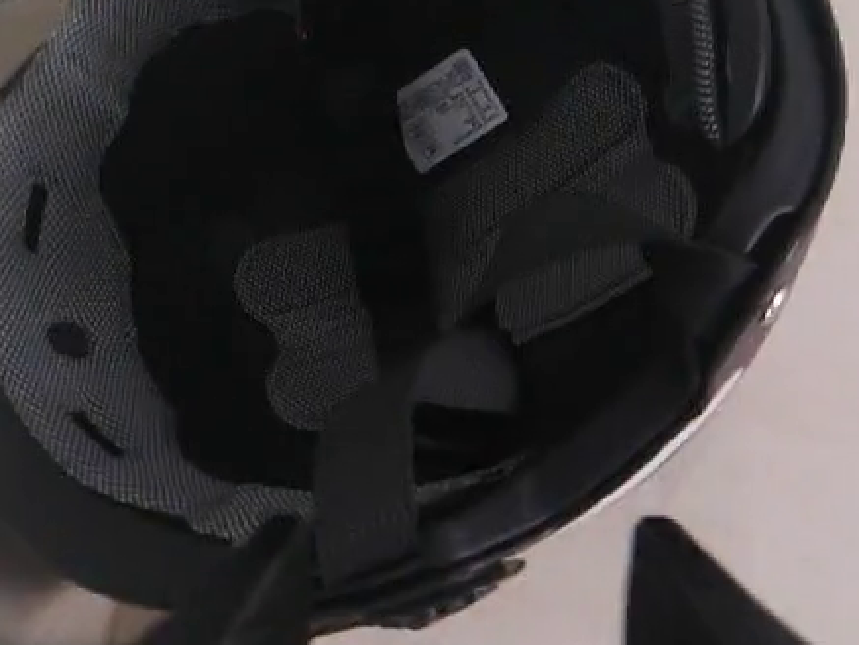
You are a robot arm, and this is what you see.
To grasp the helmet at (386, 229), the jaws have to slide left.
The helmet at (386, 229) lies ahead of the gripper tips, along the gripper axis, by 24 centimetres.
